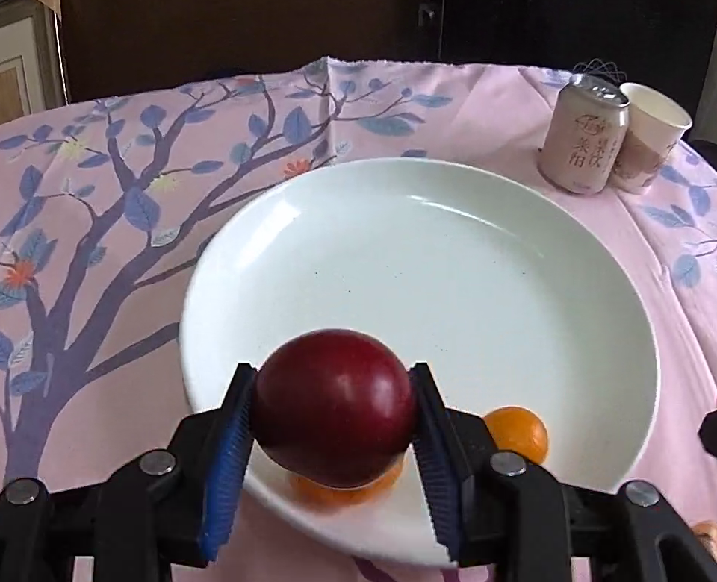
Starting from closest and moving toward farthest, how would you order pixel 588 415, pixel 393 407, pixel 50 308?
pixel 393 407 < pixel 588 415 < pixel 50 308

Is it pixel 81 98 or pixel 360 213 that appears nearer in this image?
pixel 360 213

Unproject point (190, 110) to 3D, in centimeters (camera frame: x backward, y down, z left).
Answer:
(-38.7, -16.9, 15.7)

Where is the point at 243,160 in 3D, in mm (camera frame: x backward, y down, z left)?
(-354, -105, 93)

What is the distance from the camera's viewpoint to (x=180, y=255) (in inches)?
11.06

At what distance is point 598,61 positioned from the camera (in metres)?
0.977

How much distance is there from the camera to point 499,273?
0.283m

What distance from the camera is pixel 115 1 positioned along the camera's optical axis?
29.01 inches

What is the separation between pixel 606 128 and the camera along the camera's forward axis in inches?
11.97

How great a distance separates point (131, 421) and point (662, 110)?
46.1 centimetres

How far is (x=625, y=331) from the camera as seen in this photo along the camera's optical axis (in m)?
0.233

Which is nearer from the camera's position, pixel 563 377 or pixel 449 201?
pixel 563 377

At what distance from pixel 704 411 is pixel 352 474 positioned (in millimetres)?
254

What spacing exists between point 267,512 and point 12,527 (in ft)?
0.476

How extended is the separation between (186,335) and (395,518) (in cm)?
12.5

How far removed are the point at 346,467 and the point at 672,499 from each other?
21.2cm

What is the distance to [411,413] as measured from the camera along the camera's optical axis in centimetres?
10.6

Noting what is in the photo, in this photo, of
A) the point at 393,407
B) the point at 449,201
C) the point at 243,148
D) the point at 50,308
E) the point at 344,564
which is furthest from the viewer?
the point at 243,148

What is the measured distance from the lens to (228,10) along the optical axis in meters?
0.825

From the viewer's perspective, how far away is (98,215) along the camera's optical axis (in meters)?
0.299

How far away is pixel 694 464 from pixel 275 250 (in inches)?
11.26

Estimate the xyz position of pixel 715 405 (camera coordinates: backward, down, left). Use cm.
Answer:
(-22.4, 7.7, -23.1)

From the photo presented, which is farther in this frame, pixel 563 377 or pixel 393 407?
pixel 563 377
